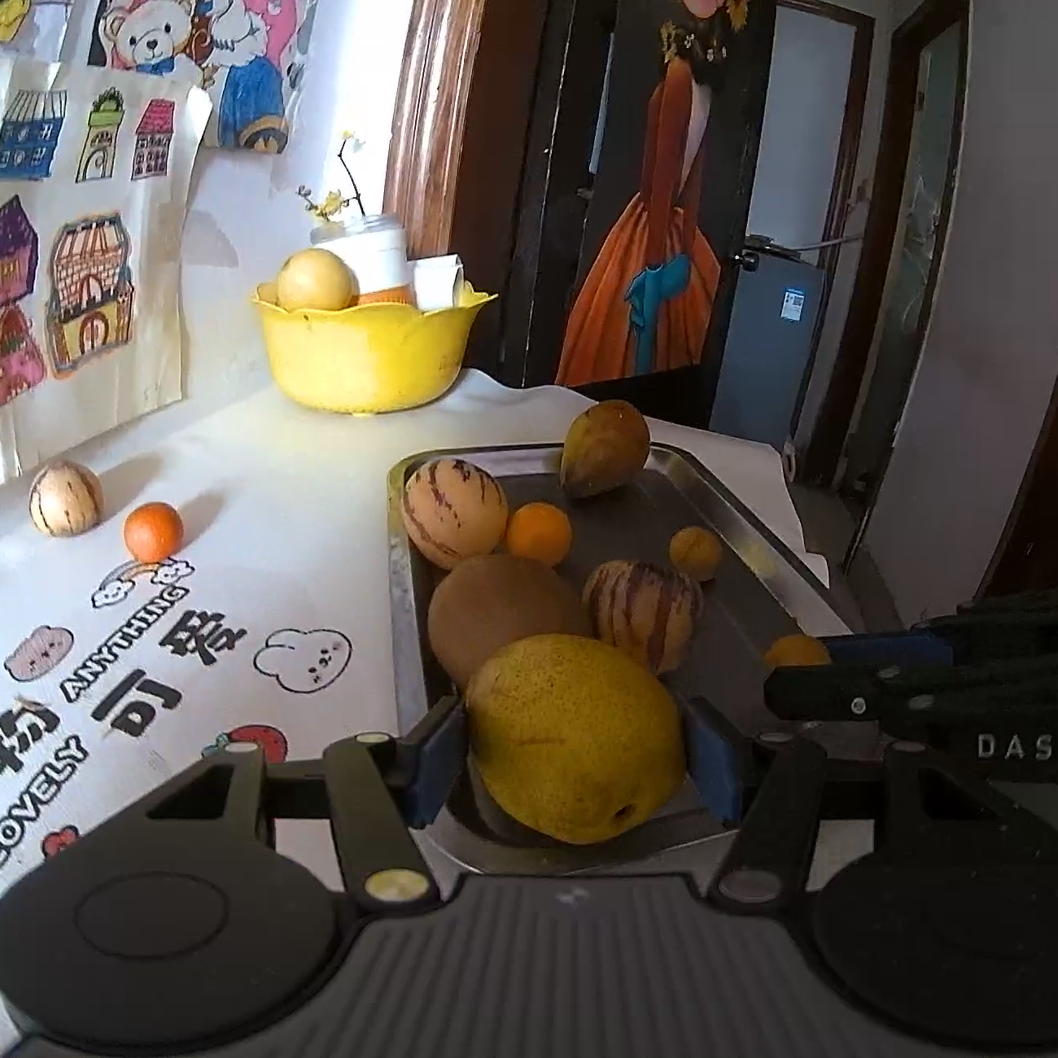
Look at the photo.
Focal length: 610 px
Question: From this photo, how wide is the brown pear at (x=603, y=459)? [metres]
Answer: About 0.061 m

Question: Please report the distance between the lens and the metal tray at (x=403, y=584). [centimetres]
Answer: About 26.3 cm

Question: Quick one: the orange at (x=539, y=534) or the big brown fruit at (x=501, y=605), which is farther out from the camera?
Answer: The orange

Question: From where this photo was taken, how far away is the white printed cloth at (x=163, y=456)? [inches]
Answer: About 14.3 in

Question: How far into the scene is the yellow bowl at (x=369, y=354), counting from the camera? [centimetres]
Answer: About 41.4 cm

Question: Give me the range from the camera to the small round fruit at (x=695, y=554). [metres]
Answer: About 0.297 m

